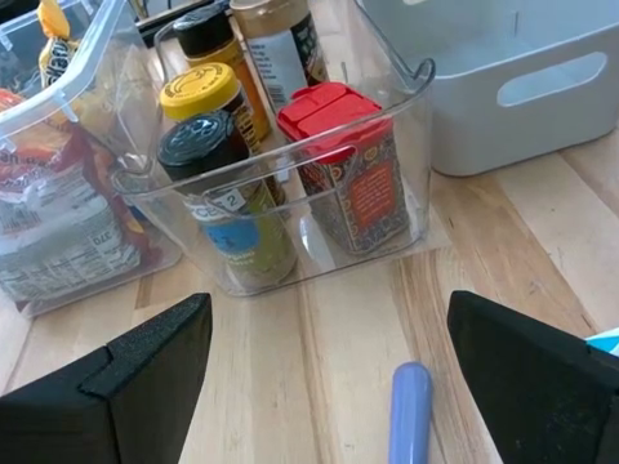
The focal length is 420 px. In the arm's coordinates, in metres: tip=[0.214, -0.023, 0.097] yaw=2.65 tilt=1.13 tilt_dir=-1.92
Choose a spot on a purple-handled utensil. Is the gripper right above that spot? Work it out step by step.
Purple-handled utensil: pixel (410, 410)
Where the gripper would land: (389, 439)
Offset right in the picture ≈ 0.012 m
Offset up in the picture ≈ 0.011 m
Picture right, in the arm's axes = (cos(yaw), sin(yaw)) = (cos(2.65), sin(2.65)) = (-0.882, 0.472)
Picture up, in the arm's axes = (-sin(yaw), cos(yaw)) = (-0.472, -0.882)
Move = offset right × picture right + offset up × picture up = 0.012 × (-0.882, 0.472) + 0.011 × (-0.472, -0.882) = (-0.016, -0.004) m
Target = tip + move = (0.214, -0.023) + (-0.016, -0.004) = (0.198, -0.027) m
Distance to move = √((-0.016)² + (-0.004)²) = 0.016 m
Lined up (within 0.02 m)? 0.016 < 0.02, so yes
